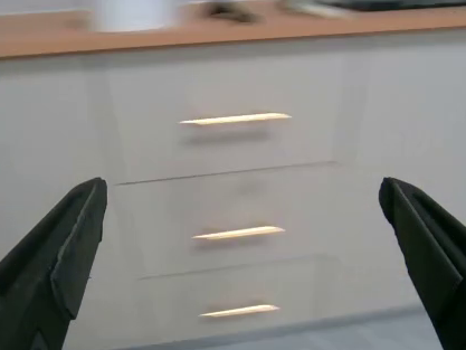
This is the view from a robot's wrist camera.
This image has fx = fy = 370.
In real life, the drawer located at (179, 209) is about 0.357 metres long.
